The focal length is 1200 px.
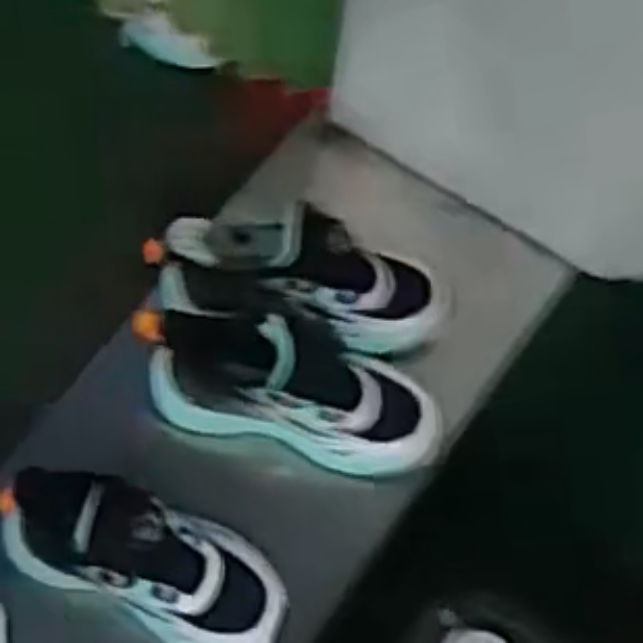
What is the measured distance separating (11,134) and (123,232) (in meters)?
0.127

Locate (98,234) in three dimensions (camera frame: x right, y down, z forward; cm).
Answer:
(-18.7, -7.4, 99.7)

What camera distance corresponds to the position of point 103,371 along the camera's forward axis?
80.1cm

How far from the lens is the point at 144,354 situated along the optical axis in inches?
31.58

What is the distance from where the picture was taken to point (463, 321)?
90.9 cm

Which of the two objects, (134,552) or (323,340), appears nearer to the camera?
(134,552)

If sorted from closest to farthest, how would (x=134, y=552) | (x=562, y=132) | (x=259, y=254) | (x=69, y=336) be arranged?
(x=134, y=552) → (x=259, y=254) → (x=562, y=132) → (x=69, y=336)

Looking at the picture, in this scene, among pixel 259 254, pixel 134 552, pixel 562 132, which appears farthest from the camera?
pixel 562 132

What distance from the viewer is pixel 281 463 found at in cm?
83.1

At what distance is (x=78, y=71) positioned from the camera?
90.7cm

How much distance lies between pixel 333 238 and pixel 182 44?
0.846ft

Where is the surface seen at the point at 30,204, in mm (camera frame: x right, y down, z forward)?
(-242, -97, 977)

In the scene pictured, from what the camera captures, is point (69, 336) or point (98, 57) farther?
point (69, 336)

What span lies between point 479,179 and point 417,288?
14.4 cm

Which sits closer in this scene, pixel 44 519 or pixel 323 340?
pixel 44 519

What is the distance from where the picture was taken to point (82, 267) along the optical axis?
1015mm

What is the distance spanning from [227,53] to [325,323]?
25.0cm

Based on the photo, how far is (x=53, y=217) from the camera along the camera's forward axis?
0.985 metres

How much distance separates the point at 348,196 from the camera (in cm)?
93.1

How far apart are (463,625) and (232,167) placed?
452 mm

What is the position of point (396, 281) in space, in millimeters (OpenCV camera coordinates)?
(51, -27, 843)

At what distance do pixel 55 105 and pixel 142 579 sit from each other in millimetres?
397

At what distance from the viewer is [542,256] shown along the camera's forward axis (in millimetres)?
901
